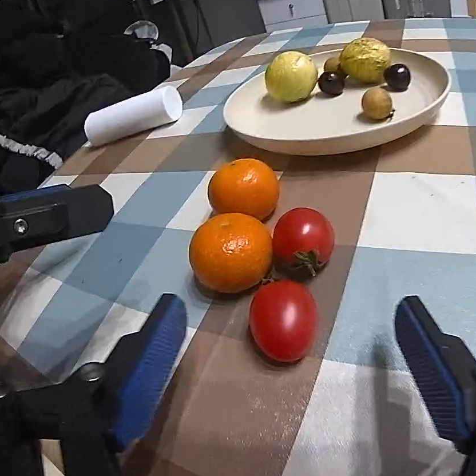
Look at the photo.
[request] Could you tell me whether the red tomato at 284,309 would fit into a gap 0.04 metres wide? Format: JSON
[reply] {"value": true}
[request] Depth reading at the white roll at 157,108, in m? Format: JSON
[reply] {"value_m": 0.359}
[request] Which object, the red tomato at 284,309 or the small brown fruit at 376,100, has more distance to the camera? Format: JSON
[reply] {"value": "small brown fruit"}
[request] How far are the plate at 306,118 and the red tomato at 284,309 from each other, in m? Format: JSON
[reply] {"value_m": 0.204}
